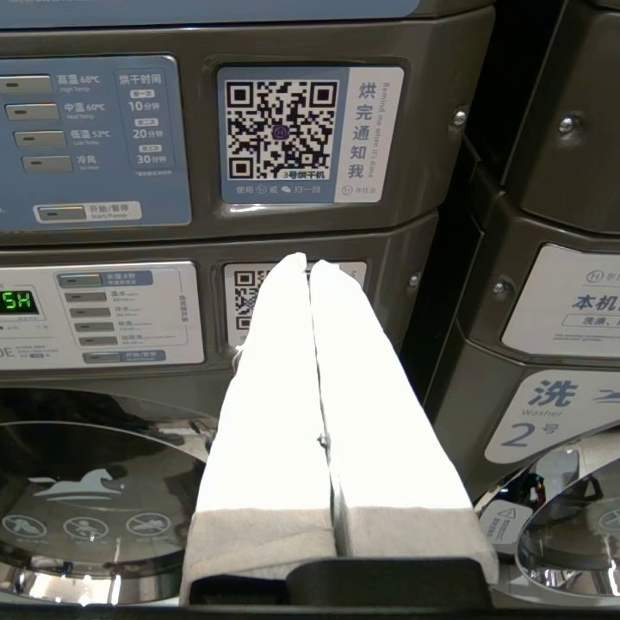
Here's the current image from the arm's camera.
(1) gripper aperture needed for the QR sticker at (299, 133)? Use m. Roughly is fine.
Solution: 0.10m
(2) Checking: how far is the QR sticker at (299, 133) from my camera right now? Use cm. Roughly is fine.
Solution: 32cm
